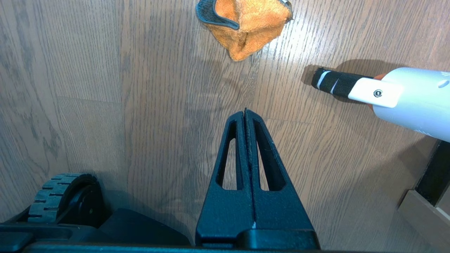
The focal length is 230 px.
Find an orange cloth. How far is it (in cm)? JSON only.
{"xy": [244, 22], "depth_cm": 32.1}
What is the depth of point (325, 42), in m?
0.390
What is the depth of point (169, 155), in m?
0.475
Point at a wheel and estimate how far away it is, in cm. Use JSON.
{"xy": [61, 188], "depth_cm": 40.6}
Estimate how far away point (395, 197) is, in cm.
50.6
